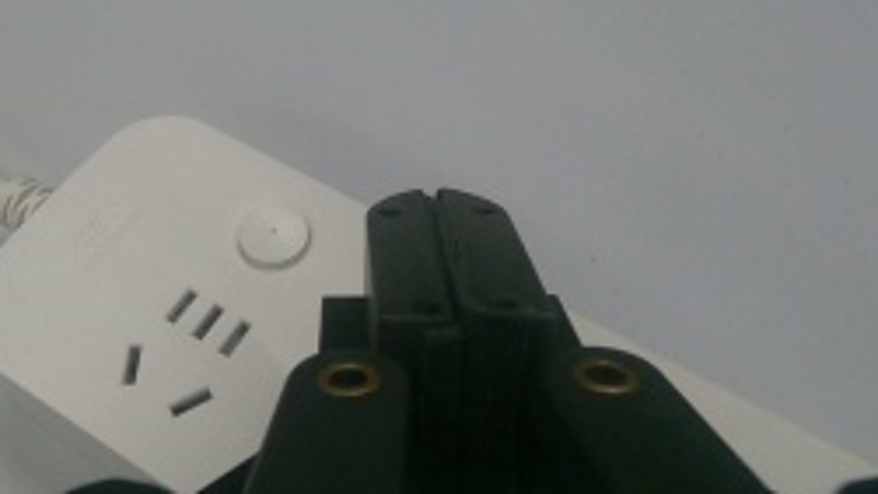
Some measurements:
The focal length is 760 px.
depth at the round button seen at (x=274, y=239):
15 centimeters
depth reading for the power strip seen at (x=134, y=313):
15 centimeters
